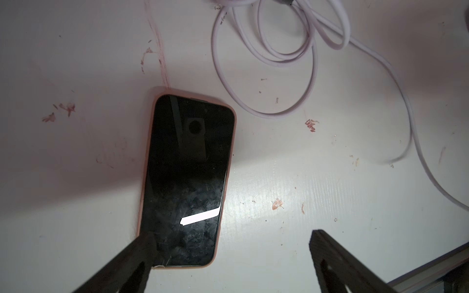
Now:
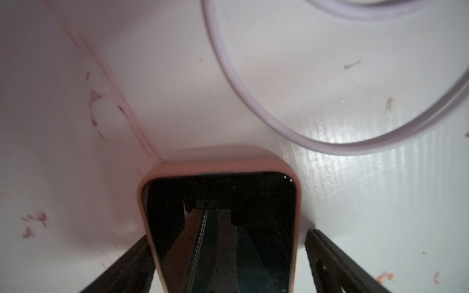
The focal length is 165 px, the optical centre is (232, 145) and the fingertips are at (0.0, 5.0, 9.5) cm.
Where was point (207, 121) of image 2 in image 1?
[199, 81]
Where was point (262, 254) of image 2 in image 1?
[214, 155]
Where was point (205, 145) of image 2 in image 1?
[195, 92]
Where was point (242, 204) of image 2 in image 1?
[207, 121]
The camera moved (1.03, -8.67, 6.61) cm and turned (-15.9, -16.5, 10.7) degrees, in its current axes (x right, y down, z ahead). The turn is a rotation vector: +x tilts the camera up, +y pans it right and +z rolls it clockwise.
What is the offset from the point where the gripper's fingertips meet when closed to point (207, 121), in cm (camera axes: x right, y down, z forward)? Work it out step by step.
Match in image 1: (199, 81)
Lens distortion: small, but non-square pixels can throw off triangulation
Depth ≈ 7.6 cm
Right of the camera = (x − centre x) × depth ÷ focal length = (207 − 232) × 7.6 ÷ 165 = -1.2 cm
Down from the camera = (y − centre y) × depth ÷ focal length = (121 − 145) × 7.6 ÷ 165 = -1.1 cm
Offset = (right, down, depth) − fingertips = (-1.2, -1.1, 7.6) − (0.0, 5.0, 9.5) = (-1.2, -6.1, -1.9) cm
Between the fingers? no
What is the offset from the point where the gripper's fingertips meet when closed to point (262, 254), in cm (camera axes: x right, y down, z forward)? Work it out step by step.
Match in image 1: (214, 155)
Lens distortion: small
Without the rotation = (214, 155) rotated by (15.9, 16.5, -10.7) degrees = (260, 107)
Disparity in y = 107 − 254 = -147 px
Pixels from centre = 107 − 145 = -38 px
Depth = (focal length × move down − pixels from centre × move ahead) ÷ disparity = (165 × (-8.67) − (-38) × 6.61) ÷ (-147) = (-1430.55 − (-251.18)) ÷ (-147) = -1179.37 ÷ (-147) = 8.0 cm
Right of the camera ≈ 1.5 cm
Down from the camera ≈ 5.0 cm
Offset = (right, down, depth) − fingertips = (1.5, 5.0, 8.0) − (0.0, 5.0, 9.5) = (1.5, 0.0, -1.5) cm
Between the fingers? yes
